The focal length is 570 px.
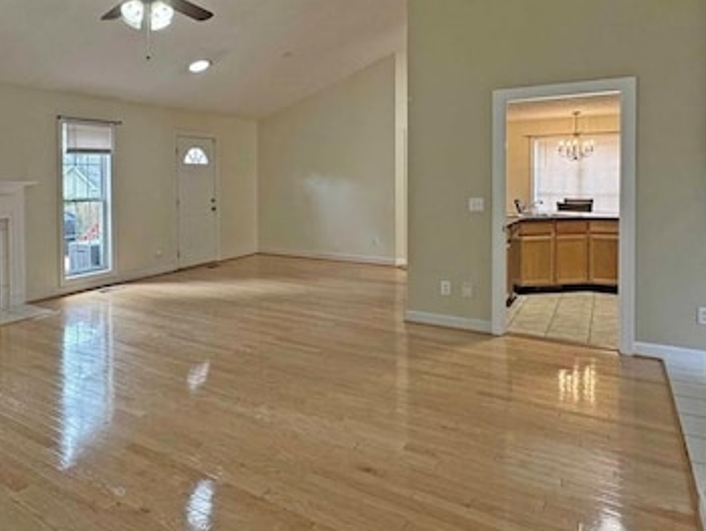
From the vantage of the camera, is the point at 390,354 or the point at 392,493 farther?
the point at 390,354

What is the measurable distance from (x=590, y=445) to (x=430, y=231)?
2.49 m

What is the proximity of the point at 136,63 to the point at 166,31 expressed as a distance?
2.38 ft

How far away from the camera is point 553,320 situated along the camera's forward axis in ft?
19.5

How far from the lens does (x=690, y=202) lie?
4645 mm

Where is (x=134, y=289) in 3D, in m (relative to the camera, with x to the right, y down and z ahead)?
(-2.66, 0.30, 6.68)

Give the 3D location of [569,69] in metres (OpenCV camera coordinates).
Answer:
(1.66, -1.57, 4.79)

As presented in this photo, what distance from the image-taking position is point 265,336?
497cm

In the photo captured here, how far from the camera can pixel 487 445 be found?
320cm

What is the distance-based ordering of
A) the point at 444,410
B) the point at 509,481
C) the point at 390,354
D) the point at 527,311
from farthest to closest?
the point at 527,311 → the point at 390,354 → the point at 444,410 → the point at 509,481

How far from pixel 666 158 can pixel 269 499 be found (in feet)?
12.4

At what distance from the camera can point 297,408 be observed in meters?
3.49

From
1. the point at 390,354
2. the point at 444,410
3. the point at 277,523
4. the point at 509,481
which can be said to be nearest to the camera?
the point at 277,523

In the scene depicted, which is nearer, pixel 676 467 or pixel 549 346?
pixel 676 467

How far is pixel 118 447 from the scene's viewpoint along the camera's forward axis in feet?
9.35

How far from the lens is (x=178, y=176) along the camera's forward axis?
7.98 m

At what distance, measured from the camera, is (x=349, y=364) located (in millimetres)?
4339

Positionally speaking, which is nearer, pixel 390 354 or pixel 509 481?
pixel 509 481

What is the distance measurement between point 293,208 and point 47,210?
4400 millimetres

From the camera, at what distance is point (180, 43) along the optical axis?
5584mm

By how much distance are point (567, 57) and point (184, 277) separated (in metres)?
5.18

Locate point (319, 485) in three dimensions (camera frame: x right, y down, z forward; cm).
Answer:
(-18, 94, 268)

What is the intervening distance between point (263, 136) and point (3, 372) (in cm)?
671
